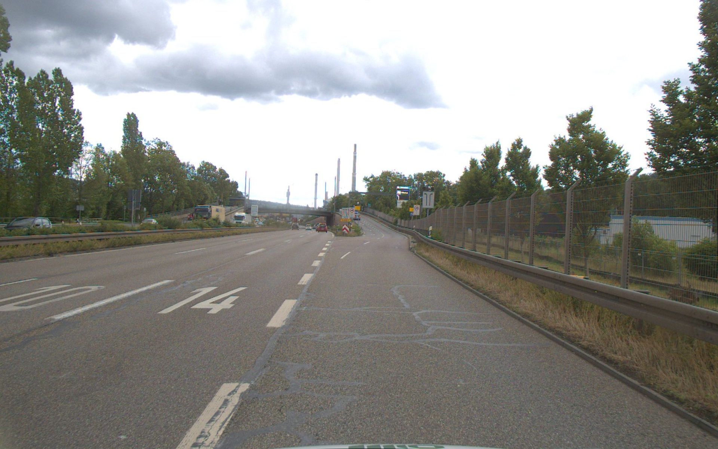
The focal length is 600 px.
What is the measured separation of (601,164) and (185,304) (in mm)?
11929

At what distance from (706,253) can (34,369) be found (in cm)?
766

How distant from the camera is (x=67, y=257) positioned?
79.4ft

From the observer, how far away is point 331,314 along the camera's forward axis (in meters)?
9.57

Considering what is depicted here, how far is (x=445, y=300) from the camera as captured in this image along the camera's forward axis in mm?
11807

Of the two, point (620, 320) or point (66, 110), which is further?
point (66, 110)

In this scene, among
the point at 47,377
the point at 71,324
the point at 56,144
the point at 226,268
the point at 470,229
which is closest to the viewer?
the point at 47,377

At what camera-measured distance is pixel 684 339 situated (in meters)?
6.57

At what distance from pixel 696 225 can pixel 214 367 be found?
6.09 meters

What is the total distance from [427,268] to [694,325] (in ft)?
47.2

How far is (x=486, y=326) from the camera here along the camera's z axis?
348 inches

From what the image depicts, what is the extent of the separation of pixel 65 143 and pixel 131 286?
73.2m

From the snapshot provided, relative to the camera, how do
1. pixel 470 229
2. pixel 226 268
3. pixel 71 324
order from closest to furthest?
pixel 71 324 → pixel 226 268 → pixel 470 229

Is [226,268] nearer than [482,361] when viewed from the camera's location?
No

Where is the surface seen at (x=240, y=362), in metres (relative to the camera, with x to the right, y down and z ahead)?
(-1.31, 1.42, 6.33)

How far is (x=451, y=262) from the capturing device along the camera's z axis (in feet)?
68.4

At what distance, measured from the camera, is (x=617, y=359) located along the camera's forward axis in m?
6.48

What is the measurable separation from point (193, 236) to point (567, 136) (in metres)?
33.1

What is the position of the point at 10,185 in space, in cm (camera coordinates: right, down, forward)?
(-4181, -402, 7116)

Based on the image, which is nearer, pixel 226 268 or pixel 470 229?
pixel 226 268

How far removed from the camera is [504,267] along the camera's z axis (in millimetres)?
13604

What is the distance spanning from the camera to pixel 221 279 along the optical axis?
611 inches

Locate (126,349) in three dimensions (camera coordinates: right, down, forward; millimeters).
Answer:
(-2783, 1430, 7049)
